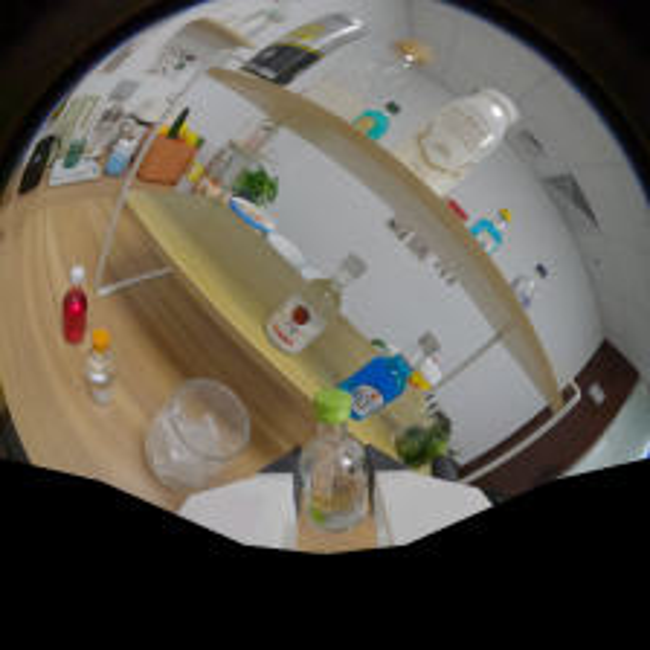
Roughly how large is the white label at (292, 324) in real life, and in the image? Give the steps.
Physical span ≈ 3.5 cm
Endpoints: (278, 310), (309, 341)
Span in the image = sqrt((309 - 278)^2 + (341 - 310)^2) = 44 px
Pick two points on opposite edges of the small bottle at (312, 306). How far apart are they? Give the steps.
Physical span ≈ 9.8 cm
Endpoints: (274, 344), (361, 258)
Span in the image = sqrt((361 - 274)^2 + (344 - 258)^2) = 122 px
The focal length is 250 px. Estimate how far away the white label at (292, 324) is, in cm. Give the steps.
Depth = focal length * physical span / span in the image = 250 * 3.5 / 44 = 19.9 cm
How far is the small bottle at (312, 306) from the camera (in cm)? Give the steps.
Depth = focal length * physical span / span in the image = 250 * 9.8 / 122 = 20.1 cm
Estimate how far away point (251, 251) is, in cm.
30.6
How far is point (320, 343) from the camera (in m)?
0.27
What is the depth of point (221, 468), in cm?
15.4
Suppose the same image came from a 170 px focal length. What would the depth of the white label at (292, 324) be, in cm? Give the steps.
Depth = focal length * physical span / span in the image = 170 * 3.5 / 44 = 13.5 cm
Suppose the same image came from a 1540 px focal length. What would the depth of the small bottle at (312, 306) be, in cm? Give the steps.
Depth = focal length * physical span / span in the image = 1540 * 9.8 / 122 = 123.7 cm
